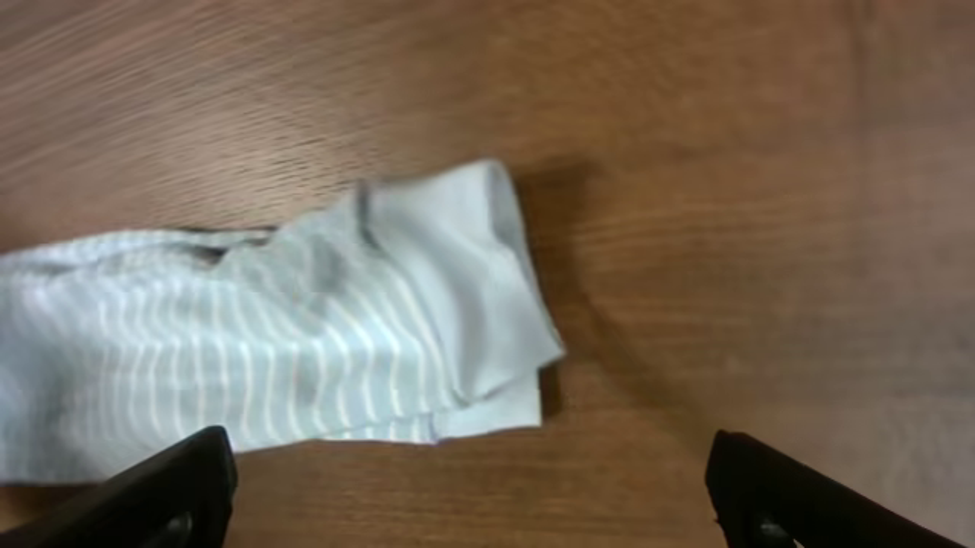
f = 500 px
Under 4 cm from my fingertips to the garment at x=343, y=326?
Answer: No.
